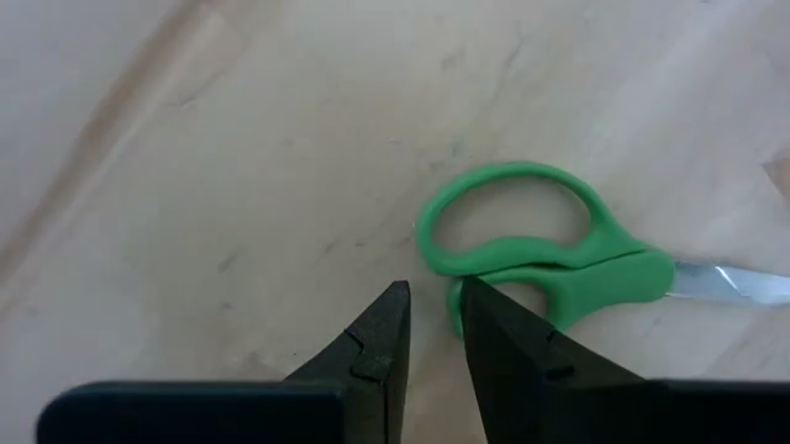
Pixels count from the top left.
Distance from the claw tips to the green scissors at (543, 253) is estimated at 1.2 inches.
